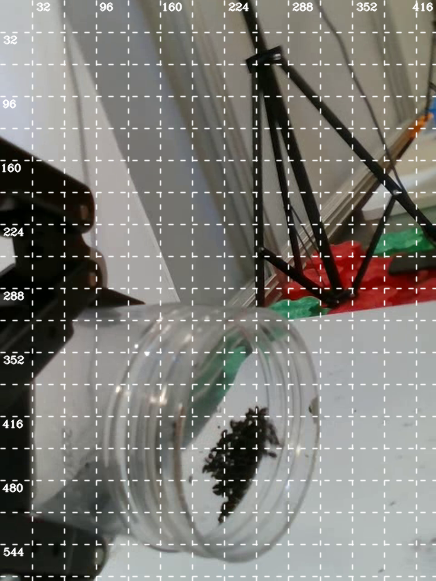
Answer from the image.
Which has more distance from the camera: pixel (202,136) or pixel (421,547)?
Pixel (202,136)

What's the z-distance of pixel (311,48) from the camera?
71.2 in

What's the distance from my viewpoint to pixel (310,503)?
19.5 in

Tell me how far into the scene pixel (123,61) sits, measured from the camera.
38.2 in

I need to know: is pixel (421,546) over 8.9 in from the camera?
Yep

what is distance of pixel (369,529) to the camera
17.6 in

